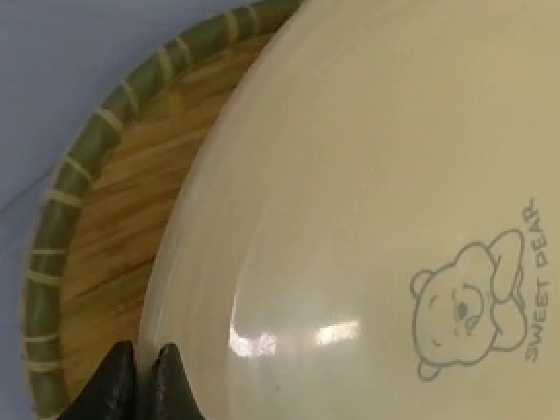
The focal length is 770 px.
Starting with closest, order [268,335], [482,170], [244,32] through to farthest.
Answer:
[268,335] < [482,170] < [244,32]

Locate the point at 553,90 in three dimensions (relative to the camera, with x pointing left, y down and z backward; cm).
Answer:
(-6.1, -2.7, -18.6)

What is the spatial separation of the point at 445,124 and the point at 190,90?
0.227 feet

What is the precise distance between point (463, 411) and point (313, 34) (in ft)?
0.35

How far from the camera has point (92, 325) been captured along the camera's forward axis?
0.20 metres

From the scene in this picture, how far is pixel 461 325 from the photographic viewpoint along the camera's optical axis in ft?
0.63

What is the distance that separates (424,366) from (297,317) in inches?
1.57

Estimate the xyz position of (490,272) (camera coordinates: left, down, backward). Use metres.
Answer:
(-0.050, 0.015, -0.192)

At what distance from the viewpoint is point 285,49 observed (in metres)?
0.14

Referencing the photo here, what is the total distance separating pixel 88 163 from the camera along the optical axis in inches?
7.57

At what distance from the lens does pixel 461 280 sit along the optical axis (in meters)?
0.19

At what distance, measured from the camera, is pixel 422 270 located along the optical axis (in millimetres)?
182

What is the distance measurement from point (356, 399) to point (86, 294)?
74 millimetres

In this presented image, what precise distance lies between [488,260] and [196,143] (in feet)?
0.27

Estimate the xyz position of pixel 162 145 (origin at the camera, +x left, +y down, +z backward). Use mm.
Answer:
(32, -17, -206)

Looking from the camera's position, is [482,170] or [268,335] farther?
[482,170]

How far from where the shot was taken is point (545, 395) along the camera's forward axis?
21.0cm

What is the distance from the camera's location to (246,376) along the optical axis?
0.16 metres

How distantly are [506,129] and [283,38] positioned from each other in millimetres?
71

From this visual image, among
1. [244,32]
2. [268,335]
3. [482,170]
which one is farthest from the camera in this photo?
[244,32]

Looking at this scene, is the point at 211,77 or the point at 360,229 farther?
the point at 211,77

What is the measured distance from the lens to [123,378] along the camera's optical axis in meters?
0.12

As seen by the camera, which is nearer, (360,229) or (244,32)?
(360,229)
